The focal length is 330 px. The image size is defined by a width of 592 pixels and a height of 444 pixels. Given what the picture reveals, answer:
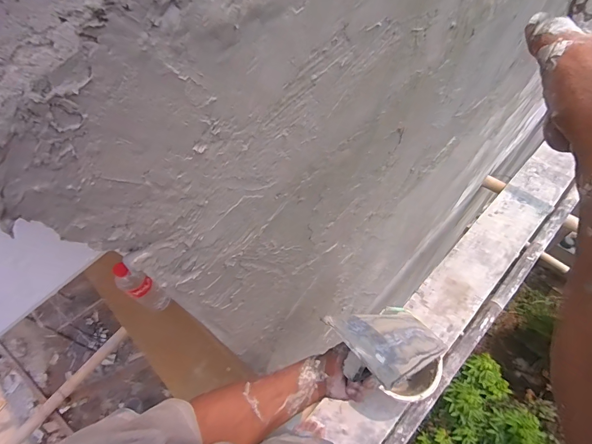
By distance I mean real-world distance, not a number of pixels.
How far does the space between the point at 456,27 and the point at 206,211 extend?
0.324 meters

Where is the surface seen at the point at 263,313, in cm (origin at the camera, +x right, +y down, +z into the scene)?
(-4.6, 12.7, 46.3)

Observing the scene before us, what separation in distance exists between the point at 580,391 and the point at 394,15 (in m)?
0.296

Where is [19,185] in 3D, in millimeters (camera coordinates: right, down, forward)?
(-118, -15, 143)

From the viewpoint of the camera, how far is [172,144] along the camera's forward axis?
0.187 metres

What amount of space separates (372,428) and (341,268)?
0.803 metres

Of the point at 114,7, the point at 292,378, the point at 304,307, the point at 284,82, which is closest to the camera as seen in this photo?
the point at 114,7

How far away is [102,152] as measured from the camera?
0.160 m

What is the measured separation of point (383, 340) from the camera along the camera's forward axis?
1.534 feet

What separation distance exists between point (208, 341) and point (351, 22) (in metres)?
0.765

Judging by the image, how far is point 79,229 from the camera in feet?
0.578

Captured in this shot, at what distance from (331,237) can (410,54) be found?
26.0 centimetres

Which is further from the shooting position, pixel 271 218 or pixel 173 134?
pixel 271 218

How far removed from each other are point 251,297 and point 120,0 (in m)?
0.317

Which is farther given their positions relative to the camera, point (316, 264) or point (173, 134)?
point (316, 264)

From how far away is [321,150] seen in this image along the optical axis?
0.300 meters

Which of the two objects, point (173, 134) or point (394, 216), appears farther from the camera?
point (394, 216)

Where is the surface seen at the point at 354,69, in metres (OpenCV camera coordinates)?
(0.046, -0.121, 0.264)

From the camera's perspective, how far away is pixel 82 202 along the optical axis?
168 millimetres

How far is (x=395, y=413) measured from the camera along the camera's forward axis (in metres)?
1.147

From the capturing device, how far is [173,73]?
162 millimetres

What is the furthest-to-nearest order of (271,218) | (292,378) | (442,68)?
(292,378) → (442,68) → (271,218)

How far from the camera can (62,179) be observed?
0.505 feet
